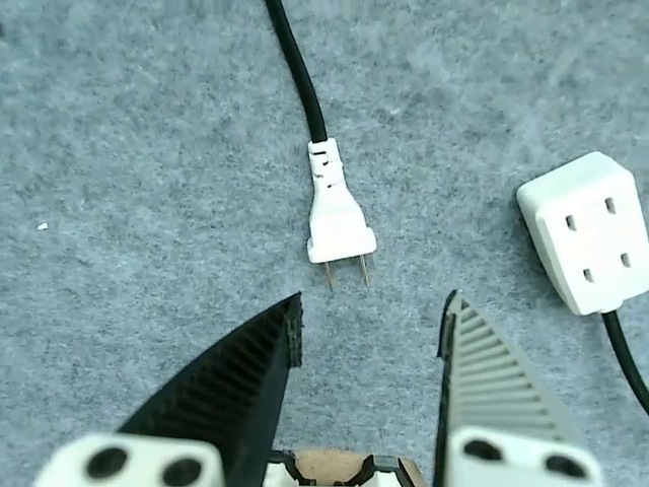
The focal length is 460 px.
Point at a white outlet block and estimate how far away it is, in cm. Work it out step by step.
Location: (590, 232)
Edge pixels: (565, 164), (620, 304)
Size in the image = √((620 - 565)² + (304 - 164)²) = 150 px
True size ≈ 5.0 cm
Depth = focal length · true size / size in the image = 460 · 5.0 / 150 = 15.3 cm
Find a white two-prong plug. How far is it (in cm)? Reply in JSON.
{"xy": [340, 214], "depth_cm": 15.3}
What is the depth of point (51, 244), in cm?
16.8
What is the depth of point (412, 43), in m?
0.137
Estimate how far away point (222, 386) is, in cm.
9.5
